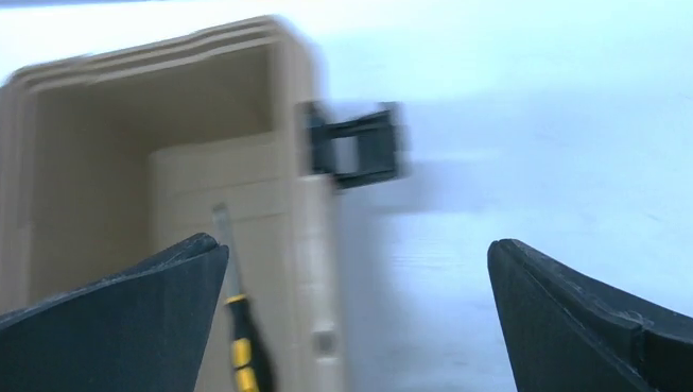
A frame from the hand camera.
Q: what is distance of the point at (572, 155) to the camera
Measure in centimetres.
A: 42.6cm.
Q: Please tell me the depth of the screwdriver at (245, 342) as seen from the camera. Measure in centimetres.
A: 43.0cm.
Q: At which pixel can you see the bin, and how far away, in centimetres?
A: (109, 179), 43.6cm
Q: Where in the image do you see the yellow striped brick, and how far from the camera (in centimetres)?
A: I can't spot any yellow striped brick.
